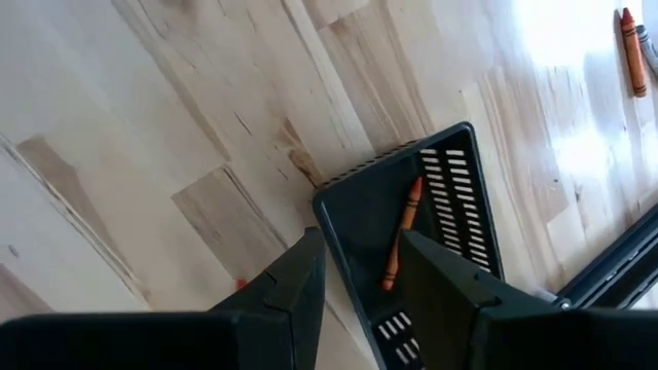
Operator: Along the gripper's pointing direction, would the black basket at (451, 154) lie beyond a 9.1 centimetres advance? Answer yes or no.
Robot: yes
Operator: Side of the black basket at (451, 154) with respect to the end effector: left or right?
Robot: right
